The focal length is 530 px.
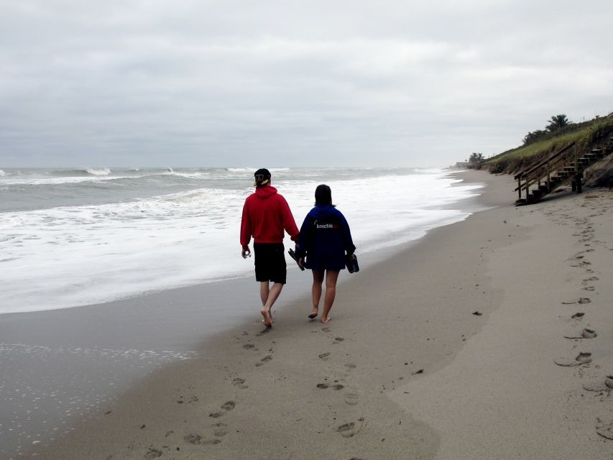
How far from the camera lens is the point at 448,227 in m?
13.9

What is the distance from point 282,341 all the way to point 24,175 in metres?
75.0

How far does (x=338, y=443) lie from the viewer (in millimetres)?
3306

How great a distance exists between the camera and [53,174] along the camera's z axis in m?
67.9

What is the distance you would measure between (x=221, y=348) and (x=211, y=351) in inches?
4.7

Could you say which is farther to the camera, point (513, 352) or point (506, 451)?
point (513, 352)

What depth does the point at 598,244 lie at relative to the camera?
334 inches

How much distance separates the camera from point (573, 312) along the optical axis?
5.21 m

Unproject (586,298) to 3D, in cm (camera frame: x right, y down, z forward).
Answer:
(295, 73, 560)

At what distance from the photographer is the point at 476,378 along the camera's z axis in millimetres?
4027

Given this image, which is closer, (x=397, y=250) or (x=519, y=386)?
(x=519, y=386)

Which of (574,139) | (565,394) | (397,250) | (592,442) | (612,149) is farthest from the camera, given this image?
(574,139)

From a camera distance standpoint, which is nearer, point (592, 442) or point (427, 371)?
point (592, 442)

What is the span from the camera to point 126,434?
360 cm

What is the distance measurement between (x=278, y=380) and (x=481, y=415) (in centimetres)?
167

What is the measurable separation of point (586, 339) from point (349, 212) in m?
14.4

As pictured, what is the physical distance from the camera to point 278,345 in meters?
5.32

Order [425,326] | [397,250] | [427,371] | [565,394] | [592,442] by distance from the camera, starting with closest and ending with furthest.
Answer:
[592,442], [565,394], [427,371], [425,326], [397,250]

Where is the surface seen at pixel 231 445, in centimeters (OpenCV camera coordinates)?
(-48, 139, 336)

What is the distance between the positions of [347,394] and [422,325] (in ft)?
5.99

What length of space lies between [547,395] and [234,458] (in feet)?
6.90

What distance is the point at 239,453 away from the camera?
328 cm

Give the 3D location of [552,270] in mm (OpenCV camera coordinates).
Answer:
(3362, 557, 7245)
